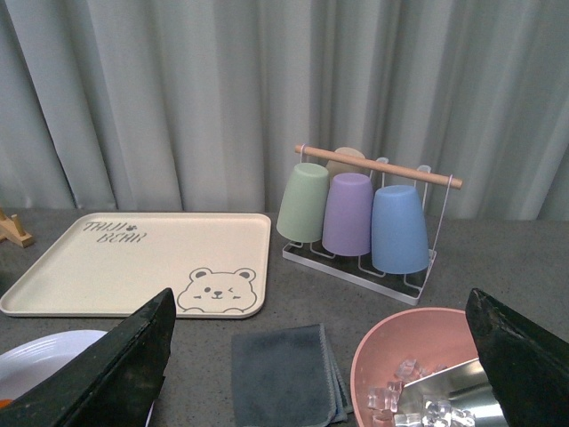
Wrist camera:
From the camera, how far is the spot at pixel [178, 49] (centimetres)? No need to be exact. Close to 59 cm.
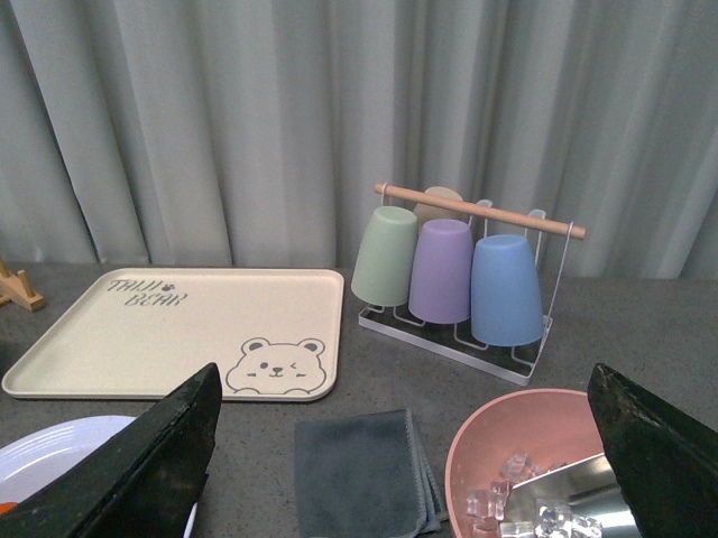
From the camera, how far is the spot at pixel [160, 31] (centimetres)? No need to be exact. Close to 56 cm.
